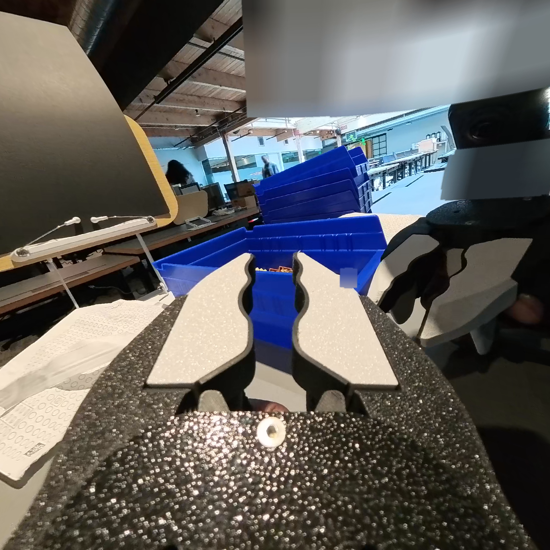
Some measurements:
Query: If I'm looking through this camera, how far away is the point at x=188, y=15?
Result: Roughly 2.06 m
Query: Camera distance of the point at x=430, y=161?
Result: Roughly 4.95 m
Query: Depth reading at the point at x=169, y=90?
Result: Roughly 4.31 m
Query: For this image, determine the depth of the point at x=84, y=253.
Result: Roughly 3.03 m
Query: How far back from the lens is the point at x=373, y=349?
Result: Roughly 0.07 m
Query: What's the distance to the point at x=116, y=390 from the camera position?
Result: Roughly 0.06 m
